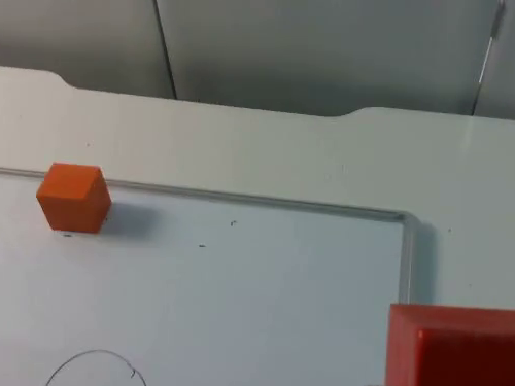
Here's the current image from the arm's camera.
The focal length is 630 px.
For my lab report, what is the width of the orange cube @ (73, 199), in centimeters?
7.3 cm.

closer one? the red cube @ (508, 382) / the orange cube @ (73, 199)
The red cube.

